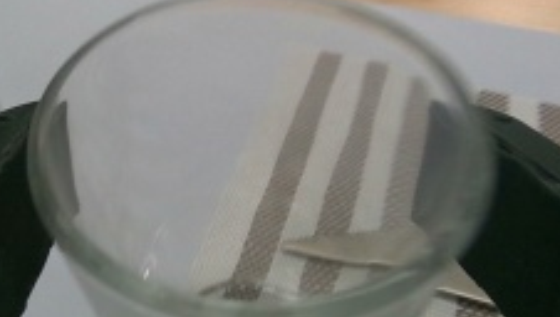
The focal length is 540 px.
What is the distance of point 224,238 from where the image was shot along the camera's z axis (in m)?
0.173

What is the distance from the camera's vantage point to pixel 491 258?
0.090 m

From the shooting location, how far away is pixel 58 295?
0.565 feet

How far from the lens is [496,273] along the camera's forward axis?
90 millimetres

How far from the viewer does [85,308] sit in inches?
6.71

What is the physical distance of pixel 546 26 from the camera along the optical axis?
30.8 cm

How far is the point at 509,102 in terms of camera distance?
0.238m

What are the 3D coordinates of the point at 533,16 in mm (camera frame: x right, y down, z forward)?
(138, -79, 313)

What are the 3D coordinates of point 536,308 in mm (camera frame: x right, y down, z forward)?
(35, 20, 83)

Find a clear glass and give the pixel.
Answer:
(263, 189)

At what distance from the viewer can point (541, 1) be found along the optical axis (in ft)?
1.063
